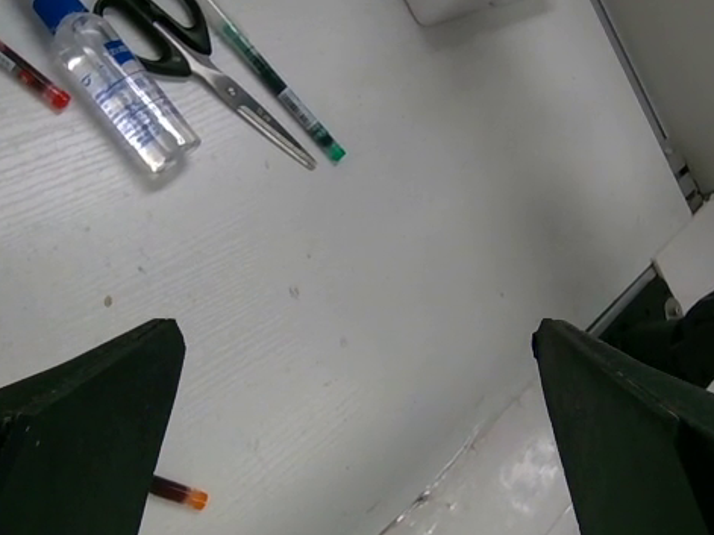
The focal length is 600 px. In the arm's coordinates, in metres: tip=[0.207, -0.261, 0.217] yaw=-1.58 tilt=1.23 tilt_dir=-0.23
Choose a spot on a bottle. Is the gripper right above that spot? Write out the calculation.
Bottle: at (150, 128)
Going straight down, the gripper lands at: (167, 385)
Gap right in the image ≈ -0.027 m
Gap up in the image ≈ 0.133 m
Image right, in the arm's axes = (cos(yaw), sin(yaw)) = (cos(-1.58), sin(-1.58)) = (-0.009, -1.000)
Image up, in the arm's axes = (-sin(yaw), cos(yaw)) = (1.000, -0.009)
Move = gap right × image right + gap up × image up = -0.027 × (-0.009, -1.000) + 0.133 × (1.000, -0.009) = (0.133, 0.026) m
New position = tip + move = (0.207, -0.261) + (0.133, 0.026) = (0.340, -0.235) m
Distance to move = √(0.133² + 0.026²) = 0.136 m
Lined up (within 0.02 m)? 0.136 ≥ 0.02, so no
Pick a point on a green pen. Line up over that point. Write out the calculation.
Green pen: at (223, 26)
Going straight down, the gripper lands at: (167, 385)
Gap right in the image ≈ 0.012 m
Gap up in the image ≈ 0.225 m
Image right, in the arm's axes = (cos(yaw), sin(yaw)) = (cos(-1.58), sin(-1.58)) = (-0.009, -1.000)
Image up, in the arm's axes = (-sin(yaw), cos(yaw)) = (1.000, -0.009)
Move = gap right × image right + gap up × image up = 0.012 × (-0.009, -1.000) + 0.225 × (1.000, -0.009) = (0.225, -0.014) m
New position = tip + move = (0.207, -0.261) + (0.225, -0.014) = (0.432, -0.275) m
Distance to move = √(0.225² + (-0.014)²) = 0.225 m
Lined up before the move (within 0.02 m)? 0.225 ≥ 0.02, so no
